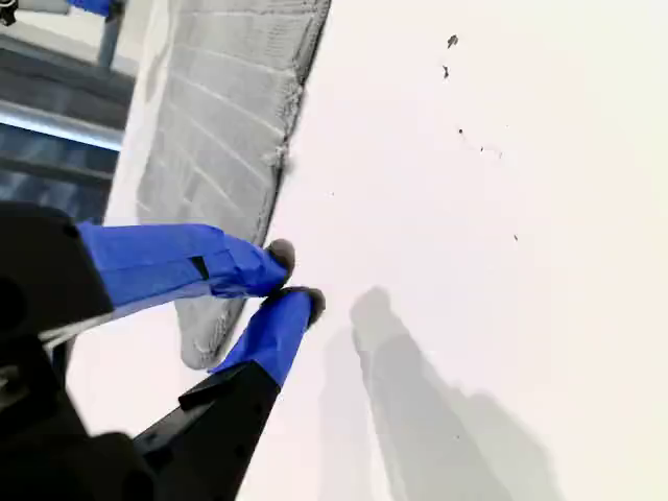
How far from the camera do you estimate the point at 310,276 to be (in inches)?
7.24

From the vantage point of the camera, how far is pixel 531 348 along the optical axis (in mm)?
104

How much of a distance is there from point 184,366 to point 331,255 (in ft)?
0.52

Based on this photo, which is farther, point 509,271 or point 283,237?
point 283,237

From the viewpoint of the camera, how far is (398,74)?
15.4 cm

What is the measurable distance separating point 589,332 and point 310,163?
0.425 ft

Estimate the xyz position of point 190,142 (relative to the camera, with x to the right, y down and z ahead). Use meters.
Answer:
(-0.106, -0.077, 0.339)

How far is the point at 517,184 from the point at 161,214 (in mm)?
329

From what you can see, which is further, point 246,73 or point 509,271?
point 246,73

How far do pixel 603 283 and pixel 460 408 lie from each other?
4.6 centimetres

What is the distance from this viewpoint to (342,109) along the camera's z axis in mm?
180

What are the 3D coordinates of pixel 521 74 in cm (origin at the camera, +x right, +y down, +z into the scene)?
(4.4, -4.2, 11.5)

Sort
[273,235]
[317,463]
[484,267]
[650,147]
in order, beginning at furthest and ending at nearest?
[273,235] > [317,463] > [484,267] > [650,147]

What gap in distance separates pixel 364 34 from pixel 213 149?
5.94 inches

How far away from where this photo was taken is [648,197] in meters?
0.09

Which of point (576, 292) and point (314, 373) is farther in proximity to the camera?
point (314, 373)

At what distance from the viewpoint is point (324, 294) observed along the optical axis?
174 millimetres

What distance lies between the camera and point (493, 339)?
112 mm

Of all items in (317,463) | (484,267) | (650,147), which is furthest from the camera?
(317,463)

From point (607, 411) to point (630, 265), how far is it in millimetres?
28

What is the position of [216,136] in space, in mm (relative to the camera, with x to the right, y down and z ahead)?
(-75, -70, 292)

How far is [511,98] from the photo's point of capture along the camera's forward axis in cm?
11.6

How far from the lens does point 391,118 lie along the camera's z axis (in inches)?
6.08
